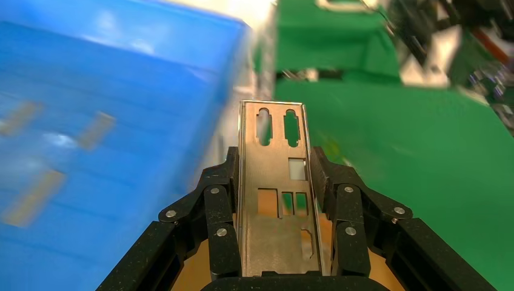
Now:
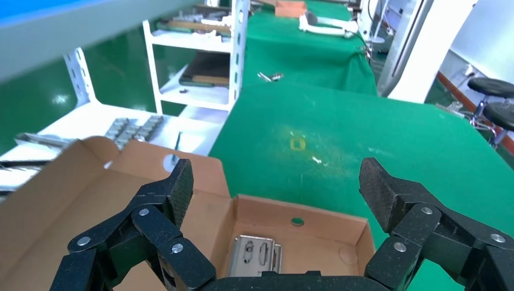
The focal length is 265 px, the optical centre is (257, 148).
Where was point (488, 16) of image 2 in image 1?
out of view
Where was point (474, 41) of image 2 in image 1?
out of view
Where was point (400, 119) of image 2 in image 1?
[422, 112]
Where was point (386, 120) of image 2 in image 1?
[408, 114]
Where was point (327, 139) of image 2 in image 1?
[355, 141]
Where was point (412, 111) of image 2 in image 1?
[432, 100]
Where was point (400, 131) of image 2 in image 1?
[422, 125]
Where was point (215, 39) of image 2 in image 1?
hidden
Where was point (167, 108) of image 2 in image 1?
hidden
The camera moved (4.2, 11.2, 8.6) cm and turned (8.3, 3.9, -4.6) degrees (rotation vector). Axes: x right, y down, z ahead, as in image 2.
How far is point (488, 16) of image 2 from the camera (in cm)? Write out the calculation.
Same point in image 1: out of view, so can't triangulate
Estimated depth ≈ 247.9 cm
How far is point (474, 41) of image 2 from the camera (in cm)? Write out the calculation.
Same point in image 1: out of view, so can't triangulate
Estimated depth ≈ 260.4 cm
